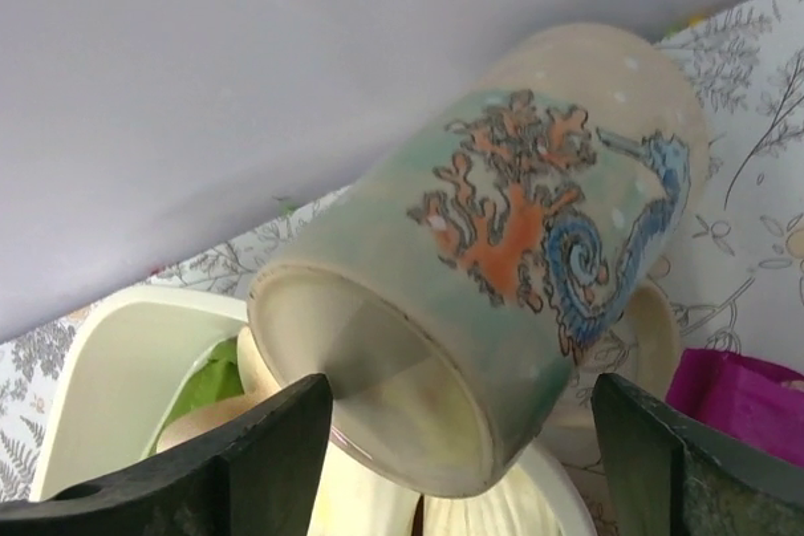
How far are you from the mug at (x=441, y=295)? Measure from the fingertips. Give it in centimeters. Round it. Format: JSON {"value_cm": 5}
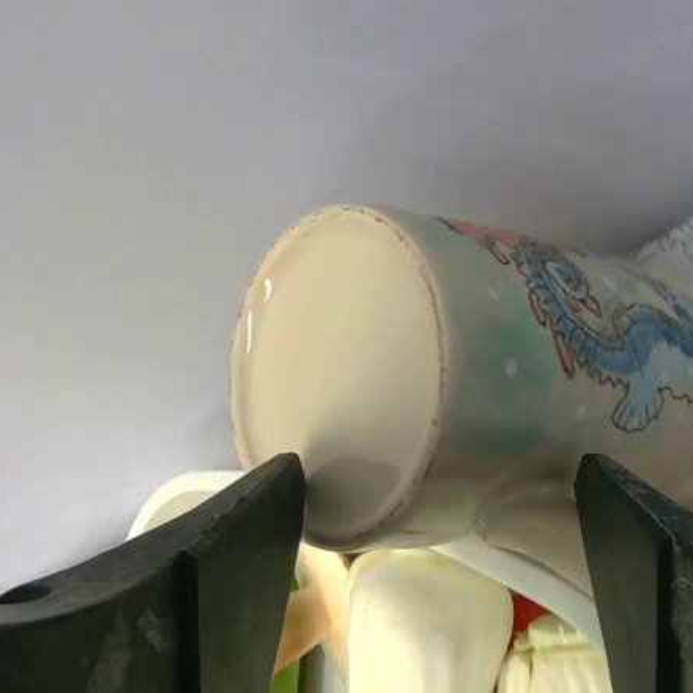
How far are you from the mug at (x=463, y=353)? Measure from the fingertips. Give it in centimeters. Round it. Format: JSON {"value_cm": 4}
